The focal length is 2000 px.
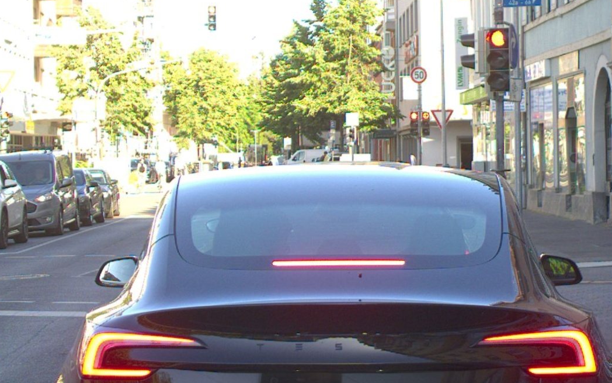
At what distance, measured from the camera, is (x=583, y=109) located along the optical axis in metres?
54.0

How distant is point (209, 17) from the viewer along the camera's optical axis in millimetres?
64646

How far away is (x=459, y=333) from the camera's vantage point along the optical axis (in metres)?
5.80

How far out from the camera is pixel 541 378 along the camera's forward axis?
19.1 feet

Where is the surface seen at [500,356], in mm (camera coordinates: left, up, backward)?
(-559, -472, -5748)

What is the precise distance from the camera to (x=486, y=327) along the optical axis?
5.73 m

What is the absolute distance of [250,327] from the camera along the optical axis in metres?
5.71

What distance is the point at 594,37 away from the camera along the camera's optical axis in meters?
45.1

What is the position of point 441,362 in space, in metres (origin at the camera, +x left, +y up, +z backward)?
(-0.38, -0.48, -5.69)

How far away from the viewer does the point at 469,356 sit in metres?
5.71

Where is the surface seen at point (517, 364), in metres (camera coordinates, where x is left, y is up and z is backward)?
(-0.61, -0.50, -5.79)

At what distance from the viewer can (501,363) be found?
572 cm
